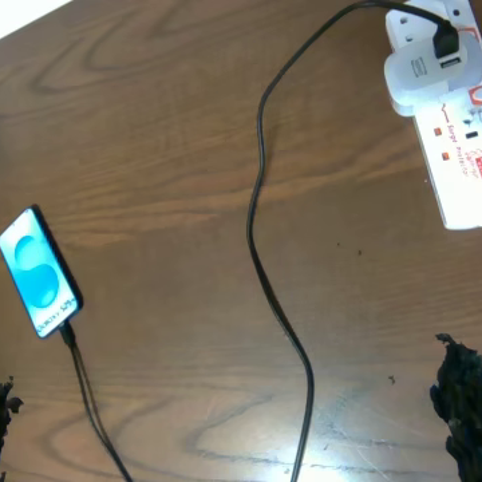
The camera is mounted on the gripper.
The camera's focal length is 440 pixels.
Identify whether the white adapter at (443, 89) is left or right of the gripper in the image. That's right.
What forward distance along the tool axis separates the fingertips from the white adapter at (443, 89)? Still 28.4 cm.
Would the jaws have to travel up or down in the wrist-cam image to be aimed directly at the white adapter at (443, 89)? Go up to aim at the white adapter at (443, 89).
